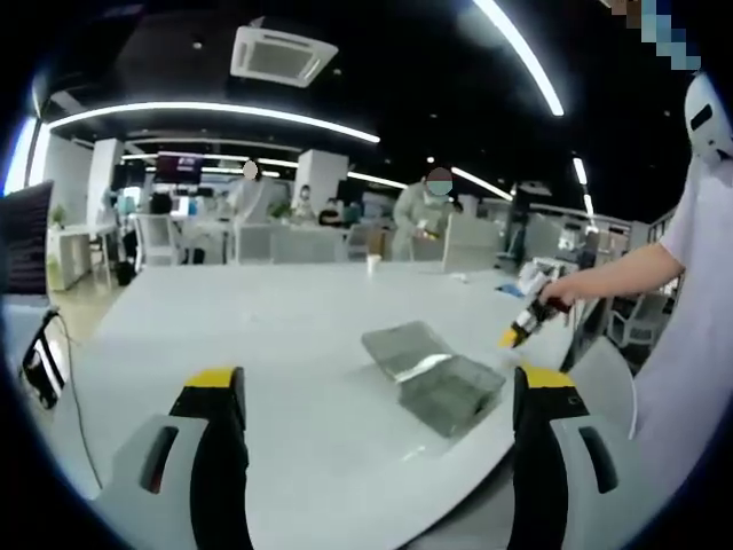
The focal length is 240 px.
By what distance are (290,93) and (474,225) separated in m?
3.054

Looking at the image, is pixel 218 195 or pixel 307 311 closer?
pixel 307 311

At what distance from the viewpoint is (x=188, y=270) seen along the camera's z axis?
84.0 centimetres

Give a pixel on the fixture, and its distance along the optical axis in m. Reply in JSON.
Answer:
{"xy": [452, 391], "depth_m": 0.381}

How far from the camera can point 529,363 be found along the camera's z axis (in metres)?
0.476

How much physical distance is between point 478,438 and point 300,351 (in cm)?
37.4

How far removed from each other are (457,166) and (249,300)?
17.063 feet

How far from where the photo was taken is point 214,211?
14.806 ft

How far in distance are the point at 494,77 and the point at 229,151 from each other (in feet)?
17.776

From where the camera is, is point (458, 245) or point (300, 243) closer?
point (300, 243)

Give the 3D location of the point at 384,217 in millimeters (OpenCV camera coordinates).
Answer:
(190, -1054, 5260)

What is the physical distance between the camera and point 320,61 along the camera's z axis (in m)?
1.709

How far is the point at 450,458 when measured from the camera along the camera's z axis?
23.6cm

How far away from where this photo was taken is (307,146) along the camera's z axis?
488.8 centimetres

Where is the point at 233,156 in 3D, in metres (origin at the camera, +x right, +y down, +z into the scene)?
(-3.314, -2.534, 4.551)

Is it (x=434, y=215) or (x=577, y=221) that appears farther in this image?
(x=577, y=221)

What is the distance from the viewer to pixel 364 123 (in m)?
3.616

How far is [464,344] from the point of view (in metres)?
0.578
